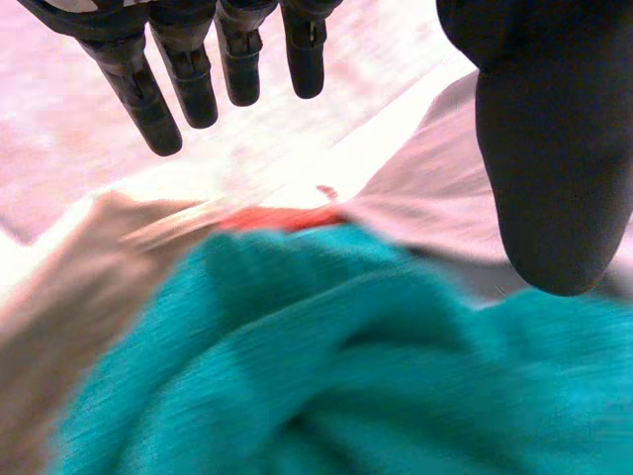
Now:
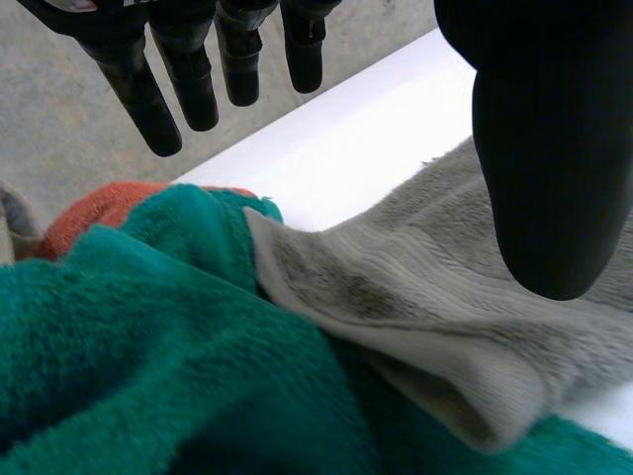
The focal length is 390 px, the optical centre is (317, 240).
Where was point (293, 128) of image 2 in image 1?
[354, 150]
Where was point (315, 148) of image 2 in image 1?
[378, 164]
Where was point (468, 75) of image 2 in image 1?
hidden
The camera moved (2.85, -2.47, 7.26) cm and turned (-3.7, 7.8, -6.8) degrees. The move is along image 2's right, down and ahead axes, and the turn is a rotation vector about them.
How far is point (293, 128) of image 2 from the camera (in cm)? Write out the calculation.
In image 1: (354, 150)
Lens distortion: small
Without the rotation = (354, 150) rotated by (3.7, -7.8, 6.8) degrees = (313, 126)
Parallax in x = 313 − 293 = 20 px
Pixels from centre = 313 − 317 = -4 px
Depth = (focal length × move right − pixels from centre × move ahead) ÷ parallax = (390 × 2.85 − (-4) × 7.26) ÷ 20 = (1111.5 − (-29.04)) ÷ 20 = 1140.54 ÷ 20 = 57.0 cm
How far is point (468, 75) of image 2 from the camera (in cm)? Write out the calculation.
In image 1: hidden, so can't triangulate
Depth by eye ≈ 46.2 cm
